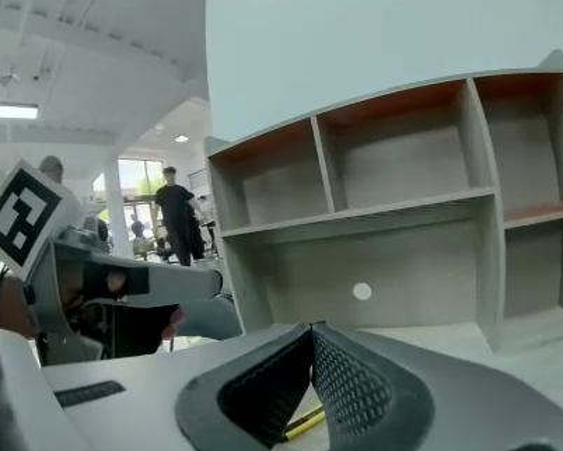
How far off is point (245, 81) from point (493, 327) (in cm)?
92.0

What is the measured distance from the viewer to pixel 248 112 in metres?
0.603

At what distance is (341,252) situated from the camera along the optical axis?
21.19 inches

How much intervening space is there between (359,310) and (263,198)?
1.391 feet

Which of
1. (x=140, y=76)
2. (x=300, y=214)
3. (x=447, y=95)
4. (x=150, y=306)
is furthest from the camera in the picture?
(x=140, y=76)

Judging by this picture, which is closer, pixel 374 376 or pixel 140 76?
pixel 374 376

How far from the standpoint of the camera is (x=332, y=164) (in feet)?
1.432

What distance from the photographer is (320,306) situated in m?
0.593

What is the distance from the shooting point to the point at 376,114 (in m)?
0.398

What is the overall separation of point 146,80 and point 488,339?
3.086 m

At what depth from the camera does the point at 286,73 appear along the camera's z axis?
52.4 cm

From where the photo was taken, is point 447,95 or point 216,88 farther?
point 216,88

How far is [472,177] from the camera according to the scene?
32.5 cm

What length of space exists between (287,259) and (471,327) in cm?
53.0

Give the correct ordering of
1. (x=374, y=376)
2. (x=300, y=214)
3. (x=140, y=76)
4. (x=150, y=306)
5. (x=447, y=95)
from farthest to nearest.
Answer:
1. (x=140, y=76)
2. (x=300, y=214)
3. (x=447, y=95)
4. (x=150, y=306)
5. (x=374, y=376)

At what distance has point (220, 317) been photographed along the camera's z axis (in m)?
0.801

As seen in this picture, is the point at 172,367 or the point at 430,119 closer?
the point at 172,367

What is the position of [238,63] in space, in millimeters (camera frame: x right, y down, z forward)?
(-157, -534, 598)

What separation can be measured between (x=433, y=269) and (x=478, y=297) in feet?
0.448

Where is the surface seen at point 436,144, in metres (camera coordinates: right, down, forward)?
(0.348, -0.185, 0.381)

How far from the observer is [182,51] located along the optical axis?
1.636 m

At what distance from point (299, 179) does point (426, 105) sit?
0.367 metres

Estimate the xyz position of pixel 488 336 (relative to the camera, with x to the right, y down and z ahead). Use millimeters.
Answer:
(435, 251, 296)
